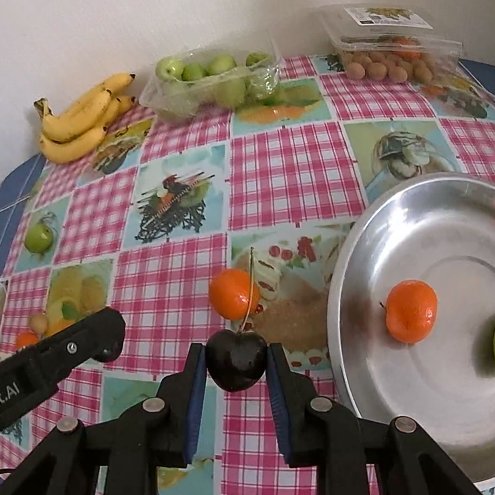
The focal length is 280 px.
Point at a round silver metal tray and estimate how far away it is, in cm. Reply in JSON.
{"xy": [458, 233], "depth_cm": 17.8}
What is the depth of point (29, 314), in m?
0.309
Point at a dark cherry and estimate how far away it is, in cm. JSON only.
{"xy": [235, 358], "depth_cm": 11.2}
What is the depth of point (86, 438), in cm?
6.6
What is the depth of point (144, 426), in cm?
6.8
